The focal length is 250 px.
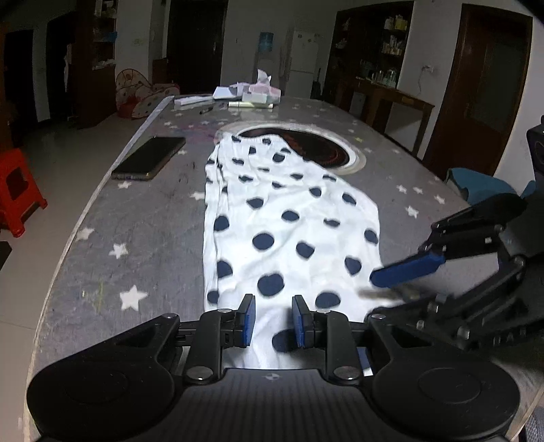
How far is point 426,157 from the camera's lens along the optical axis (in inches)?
87.48

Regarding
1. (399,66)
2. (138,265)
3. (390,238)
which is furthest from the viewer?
(399,66)

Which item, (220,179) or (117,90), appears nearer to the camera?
(220,179)

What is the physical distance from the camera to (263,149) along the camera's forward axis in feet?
1.363

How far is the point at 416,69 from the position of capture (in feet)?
6.706

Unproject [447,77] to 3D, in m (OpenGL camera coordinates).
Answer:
(1.716, 1.600, -1.651)

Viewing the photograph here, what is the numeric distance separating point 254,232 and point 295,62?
4.608m

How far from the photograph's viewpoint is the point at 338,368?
64 mm

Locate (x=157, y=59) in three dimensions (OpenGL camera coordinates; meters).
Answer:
(-1.976, 3.058, -3.144)

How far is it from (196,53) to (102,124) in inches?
90.67

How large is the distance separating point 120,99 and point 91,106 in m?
0.608

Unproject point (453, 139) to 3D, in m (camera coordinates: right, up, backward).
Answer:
(1.851, 1.027, -1.966)

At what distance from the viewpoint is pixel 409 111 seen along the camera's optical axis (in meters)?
2.343

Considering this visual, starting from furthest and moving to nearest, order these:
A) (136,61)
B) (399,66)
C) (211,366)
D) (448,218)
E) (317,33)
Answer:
1. (317,33)
2. (136,61)
3. (399,66)
4. (448,218)
5. (211,366)

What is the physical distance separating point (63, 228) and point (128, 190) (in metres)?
1.349

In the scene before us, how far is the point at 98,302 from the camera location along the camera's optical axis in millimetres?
176

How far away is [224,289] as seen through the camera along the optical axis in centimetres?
19.5

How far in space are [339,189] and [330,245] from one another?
0.373ft

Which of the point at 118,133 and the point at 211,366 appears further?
the point at 118,133

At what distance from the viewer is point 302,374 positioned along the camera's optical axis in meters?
0.060

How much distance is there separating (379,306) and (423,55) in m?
3.095

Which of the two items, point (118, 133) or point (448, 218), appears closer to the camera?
point (448, 218)

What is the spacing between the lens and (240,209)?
0.908ft
